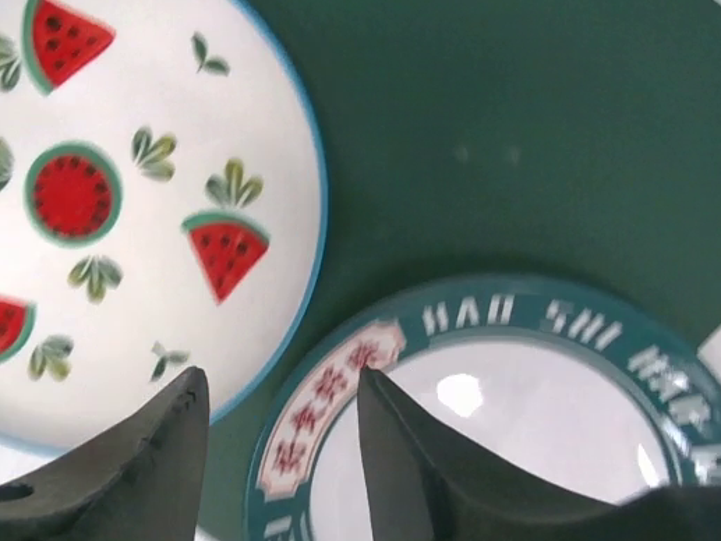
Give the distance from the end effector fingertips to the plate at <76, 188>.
14.8 centimetres
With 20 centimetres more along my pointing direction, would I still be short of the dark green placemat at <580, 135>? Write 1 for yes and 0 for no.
0
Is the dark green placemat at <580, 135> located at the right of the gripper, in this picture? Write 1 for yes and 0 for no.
1
